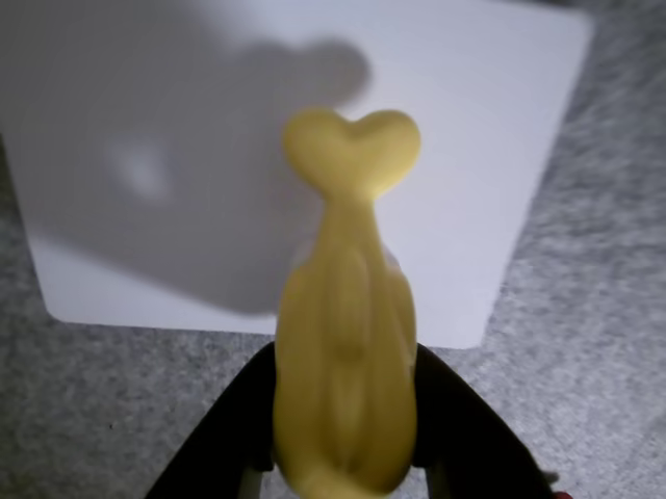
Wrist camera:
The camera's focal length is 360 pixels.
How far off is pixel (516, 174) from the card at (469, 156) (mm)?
Estimated: 22mm.
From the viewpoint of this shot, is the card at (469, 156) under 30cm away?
yes
